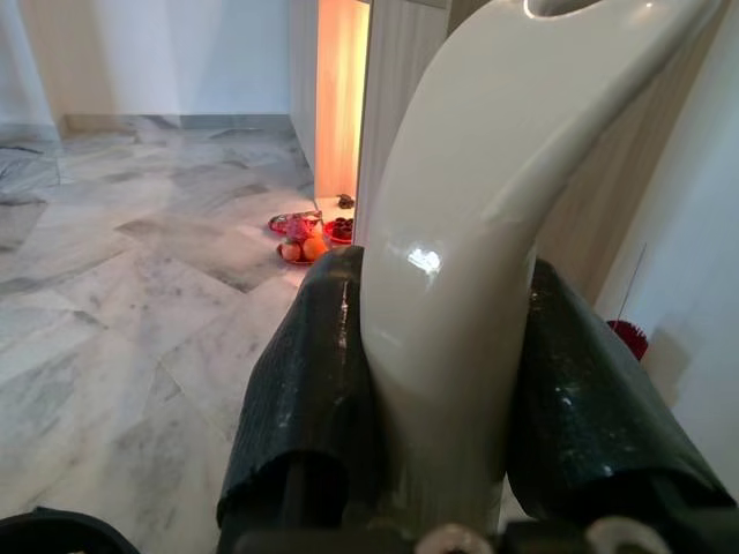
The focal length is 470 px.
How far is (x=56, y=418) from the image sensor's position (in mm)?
900

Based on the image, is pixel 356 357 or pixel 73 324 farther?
pixel 73 324

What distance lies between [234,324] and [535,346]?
3.841 ft

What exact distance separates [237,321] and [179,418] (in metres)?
0.305

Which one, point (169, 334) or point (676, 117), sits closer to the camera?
point (676, 117)

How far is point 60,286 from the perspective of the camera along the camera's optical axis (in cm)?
123.5

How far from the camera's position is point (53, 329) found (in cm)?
110.2

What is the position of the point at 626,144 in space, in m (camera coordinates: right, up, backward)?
(0.421, 0.202, -0.764)

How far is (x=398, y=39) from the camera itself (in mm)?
827

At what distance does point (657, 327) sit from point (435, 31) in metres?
0.636

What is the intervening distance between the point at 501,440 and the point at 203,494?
34.83 inches

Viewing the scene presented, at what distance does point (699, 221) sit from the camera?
2.509 ft

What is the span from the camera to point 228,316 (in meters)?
1.191

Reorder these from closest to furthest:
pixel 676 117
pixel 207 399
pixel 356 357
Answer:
pixel 356 357
pixel 676 117
pixel 207 399

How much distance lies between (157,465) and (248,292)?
20.84 inches

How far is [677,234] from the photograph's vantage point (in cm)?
79.9

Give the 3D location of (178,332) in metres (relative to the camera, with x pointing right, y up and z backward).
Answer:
(-0.459, -0.156, -1.127)

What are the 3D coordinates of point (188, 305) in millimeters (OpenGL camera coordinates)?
(-468, -96, -1217)

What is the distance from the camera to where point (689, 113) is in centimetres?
75.8

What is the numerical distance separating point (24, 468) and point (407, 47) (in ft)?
3.235

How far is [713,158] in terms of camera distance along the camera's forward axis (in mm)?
747

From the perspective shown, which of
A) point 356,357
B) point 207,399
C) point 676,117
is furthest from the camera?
point 207,399

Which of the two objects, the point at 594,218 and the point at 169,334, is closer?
the point at 594,218
